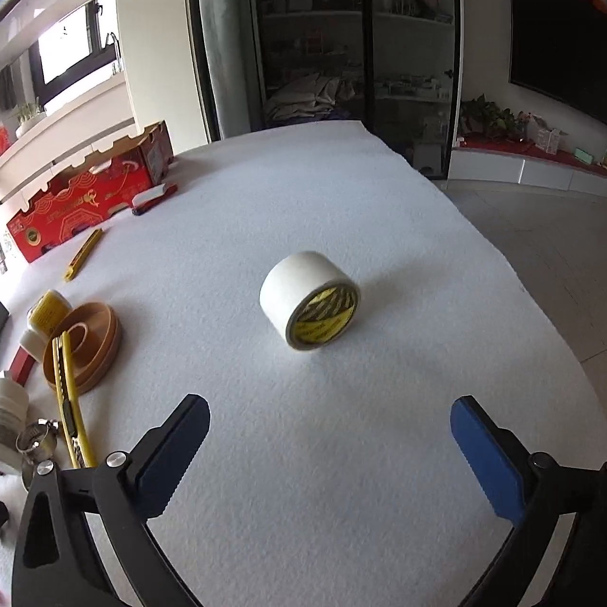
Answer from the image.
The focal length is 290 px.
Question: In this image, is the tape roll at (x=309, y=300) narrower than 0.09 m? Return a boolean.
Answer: true

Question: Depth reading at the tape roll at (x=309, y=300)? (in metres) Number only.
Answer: 0.14

